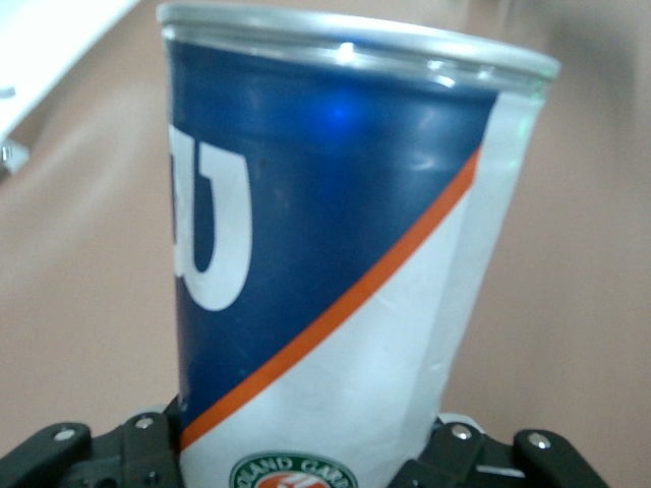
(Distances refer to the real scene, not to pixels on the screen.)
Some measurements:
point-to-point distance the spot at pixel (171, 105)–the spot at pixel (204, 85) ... 1.2 centimetres
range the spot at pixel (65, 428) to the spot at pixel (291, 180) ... 9.8 centimetres
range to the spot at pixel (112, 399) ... 29.3 centimetres
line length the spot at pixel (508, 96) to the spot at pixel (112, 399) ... 32.8 centimetres
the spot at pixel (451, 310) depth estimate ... 8.1 centimetres
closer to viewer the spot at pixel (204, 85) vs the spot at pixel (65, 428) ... the spot at pixel (204, 85)
